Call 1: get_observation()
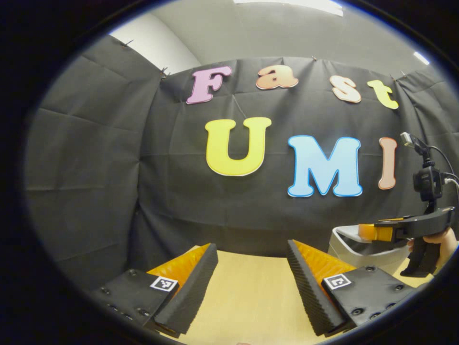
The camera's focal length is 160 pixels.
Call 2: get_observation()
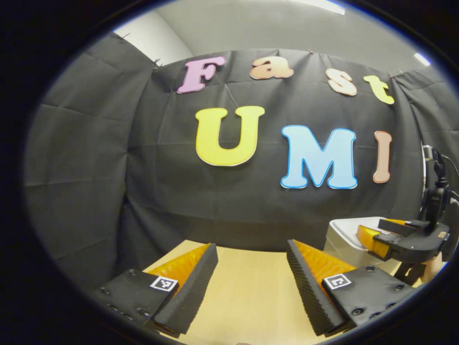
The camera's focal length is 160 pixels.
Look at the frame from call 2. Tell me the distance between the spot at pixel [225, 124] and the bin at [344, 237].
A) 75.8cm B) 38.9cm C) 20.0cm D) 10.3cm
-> A
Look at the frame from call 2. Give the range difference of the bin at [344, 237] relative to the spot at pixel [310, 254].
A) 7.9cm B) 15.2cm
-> B
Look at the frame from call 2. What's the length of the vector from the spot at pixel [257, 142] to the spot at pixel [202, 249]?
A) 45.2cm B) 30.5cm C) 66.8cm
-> C
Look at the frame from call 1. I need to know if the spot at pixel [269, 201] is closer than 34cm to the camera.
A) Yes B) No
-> B
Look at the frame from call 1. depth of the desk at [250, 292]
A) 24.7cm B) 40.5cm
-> B
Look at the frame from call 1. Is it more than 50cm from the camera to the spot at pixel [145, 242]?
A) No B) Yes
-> B
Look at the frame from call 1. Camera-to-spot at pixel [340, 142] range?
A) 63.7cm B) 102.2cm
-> A
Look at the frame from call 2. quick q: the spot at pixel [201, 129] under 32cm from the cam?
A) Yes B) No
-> B
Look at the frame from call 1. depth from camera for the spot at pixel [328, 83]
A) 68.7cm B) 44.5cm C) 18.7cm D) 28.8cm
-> A
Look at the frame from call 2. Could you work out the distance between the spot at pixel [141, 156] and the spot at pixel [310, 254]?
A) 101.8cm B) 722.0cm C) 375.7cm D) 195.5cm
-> A
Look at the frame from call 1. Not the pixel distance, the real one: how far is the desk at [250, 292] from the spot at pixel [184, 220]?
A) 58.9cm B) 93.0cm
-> A
